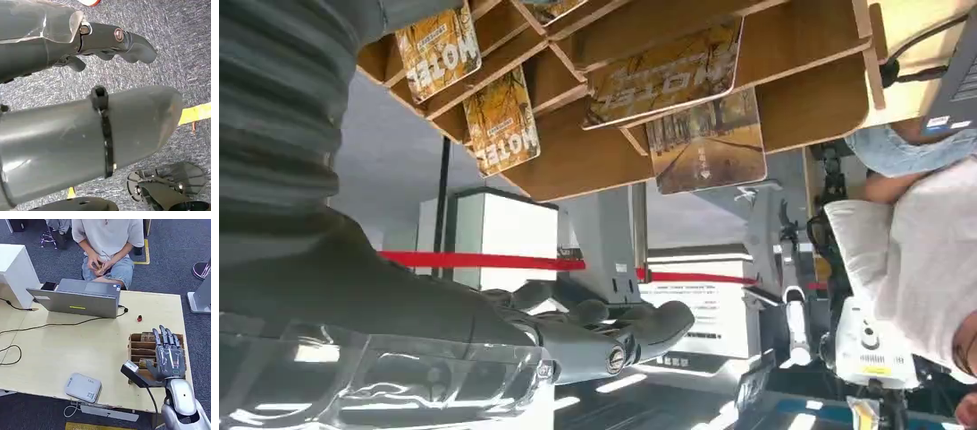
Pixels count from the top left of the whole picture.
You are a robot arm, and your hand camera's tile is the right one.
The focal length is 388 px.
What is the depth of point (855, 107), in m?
0.148
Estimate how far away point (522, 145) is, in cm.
20.1
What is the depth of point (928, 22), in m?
0.298
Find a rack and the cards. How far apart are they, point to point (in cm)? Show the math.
Rack: pixel (576, 161), depth ≈ 23.8 cm
Cards: pixel (679, 73), depth ≈ 13.0 cm
Difference in the image plane ≈ 4.3 cm
Depth difference = 23.8 - 13.0 = 10.8 cm
Straight-line distance = √(difference in the image plane² + depth difference²) = √(4.3² + 10.8²) = 11.6 cm
